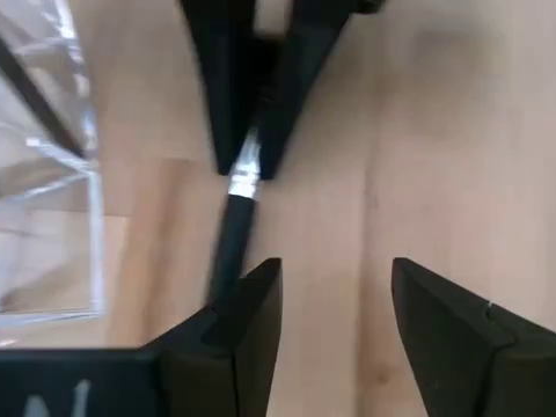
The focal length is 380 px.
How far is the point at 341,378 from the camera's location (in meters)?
0.12

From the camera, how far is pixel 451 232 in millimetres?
131

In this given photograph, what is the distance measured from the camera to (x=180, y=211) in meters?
0.15

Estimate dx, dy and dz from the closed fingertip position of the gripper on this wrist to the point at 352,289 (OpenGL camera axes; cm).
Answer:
(0.9, -0.8, -2.4)

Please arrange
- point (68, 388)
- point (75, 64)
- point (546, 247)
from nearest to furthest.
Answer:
point (68, 388) < point (546, 247) < point (75, 64)

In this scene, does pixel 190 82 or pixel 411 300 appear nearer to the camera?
pixel 411 300

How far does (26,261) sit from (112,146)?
56 mm

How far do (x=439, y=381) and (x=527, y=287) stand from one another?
0.07m

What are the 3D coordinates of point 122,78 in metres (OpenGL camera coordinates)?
(-0.067, 0.057, -0.168)

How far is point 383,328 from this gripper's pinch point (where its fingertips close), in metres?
0.03

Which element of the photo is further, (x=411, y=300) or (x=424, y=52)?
(x=424, y=52)

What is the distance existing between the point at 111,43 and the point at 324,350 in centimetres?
16.0

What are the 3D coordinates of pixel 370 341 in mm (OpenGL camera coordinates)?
(32, -46, -127)

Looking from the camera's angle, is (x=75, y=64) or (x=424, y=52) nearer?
(x=424, y=52)

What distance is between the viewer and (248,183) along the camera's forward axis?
0.460 feet

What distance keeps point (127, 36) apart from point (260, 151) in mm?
88

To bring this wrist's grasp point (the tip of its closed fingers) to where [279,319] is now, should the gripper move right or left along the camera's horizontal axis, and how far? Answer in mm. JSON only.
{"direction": "left", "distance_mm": 18}

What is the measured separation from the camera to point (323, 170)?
0.474 ft

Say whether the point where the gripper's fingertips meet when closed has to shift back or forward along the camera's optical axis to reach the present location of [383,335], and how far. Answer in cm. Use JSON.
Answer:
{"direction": "forward", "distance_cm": 1.8}

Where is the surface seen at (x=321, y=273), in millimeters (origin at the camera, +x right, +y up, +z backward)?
(16, -24, -135)

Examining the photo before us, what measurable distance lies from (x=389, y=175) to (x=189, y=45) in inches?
4.08

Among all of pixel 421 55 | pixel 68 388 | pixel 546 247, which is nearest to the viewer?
pixel 68 388

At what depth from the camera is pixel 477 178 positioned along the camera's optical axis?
13.5 cm

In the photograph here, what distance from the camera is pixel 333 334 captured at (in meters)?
0.13

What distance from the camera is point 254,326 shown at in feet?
0.24

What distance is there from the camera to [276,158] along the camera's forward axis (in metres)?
0.14
